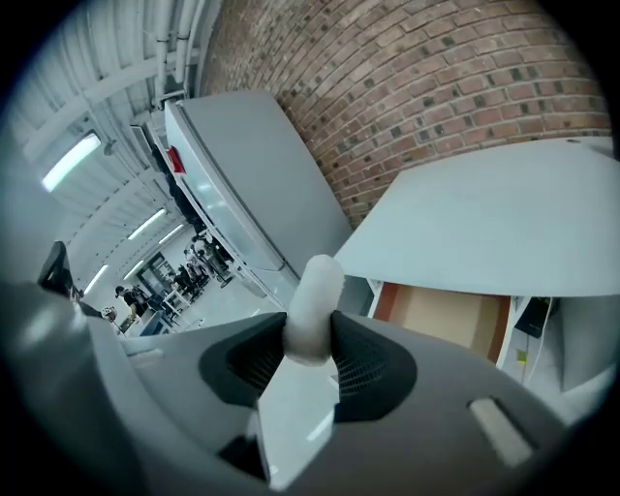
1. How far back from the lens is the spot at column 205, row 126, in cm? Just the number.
41.0
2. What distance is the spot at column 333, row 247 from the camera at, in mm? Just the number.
794
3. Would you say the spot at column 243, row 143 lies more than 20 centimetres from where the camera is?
Yes
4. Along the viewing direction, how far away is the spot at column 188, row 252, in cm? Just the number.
429.2
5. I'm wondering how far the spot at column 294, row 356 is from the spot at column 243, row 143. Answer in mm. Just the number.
701
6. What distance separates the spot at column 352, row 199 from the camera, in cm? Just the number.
85.6
